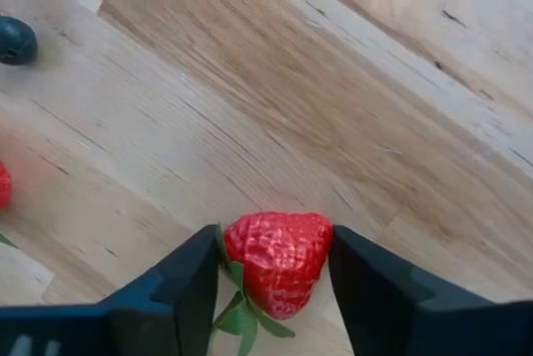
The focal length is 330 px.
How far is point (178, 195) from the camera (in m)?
0.112
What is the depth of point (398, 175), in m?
0.104
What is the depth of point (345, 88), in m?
0.102
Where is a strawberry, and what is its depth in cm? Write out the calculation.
Pixel: (278, 242)
Opposite edges: (275, 318), (278, 213)
Apparent size = sqrt((278 - 275)^2 + (318 - 213)^2) = 105 px
Actual size: about 3.1 cm
Distance from the camera = focal length * actual size / apparent size = 330 * 3.1 / 105 = 9.7 cm
